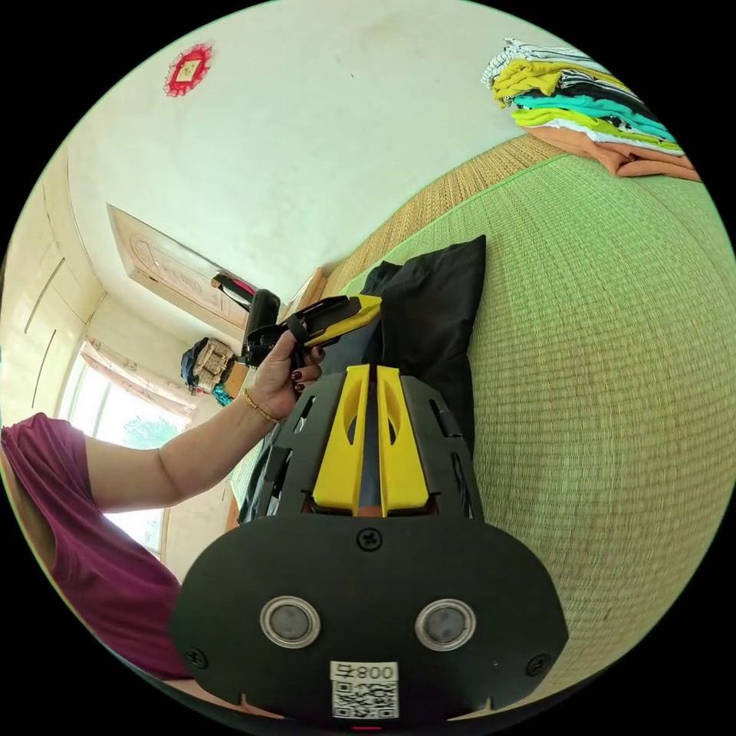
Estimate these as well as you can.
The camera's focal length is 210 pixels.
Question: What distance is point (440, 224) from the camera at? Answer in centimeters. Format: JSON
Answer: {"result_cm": 39.6}

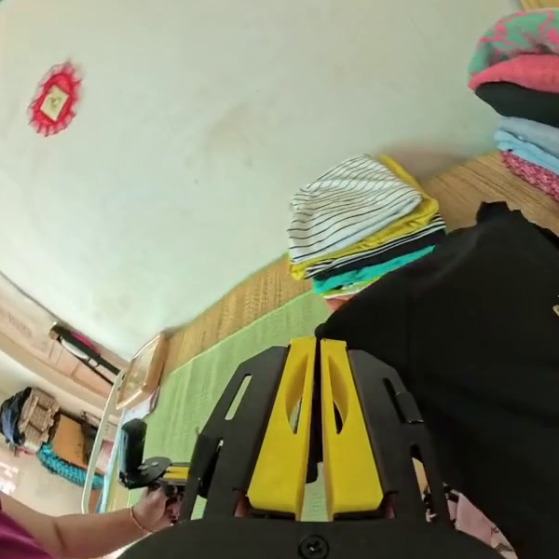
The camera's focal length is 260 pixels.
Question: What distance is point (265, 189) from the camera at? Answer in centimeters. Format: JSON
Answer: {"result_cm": 102.7}

